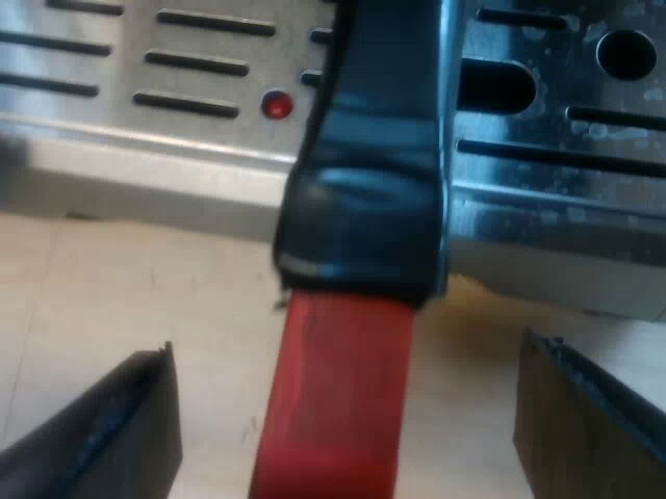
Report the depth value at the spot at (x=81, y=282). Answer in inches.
~10.3 inches.
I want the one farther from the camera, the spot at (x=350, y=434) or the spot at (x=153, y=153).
The spot at (x=153, y=153).
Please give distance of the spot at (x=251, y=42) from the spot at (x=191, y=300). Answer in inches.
~4.1 inches.
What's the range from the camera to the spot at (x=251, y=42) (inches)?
~8.7 inches.
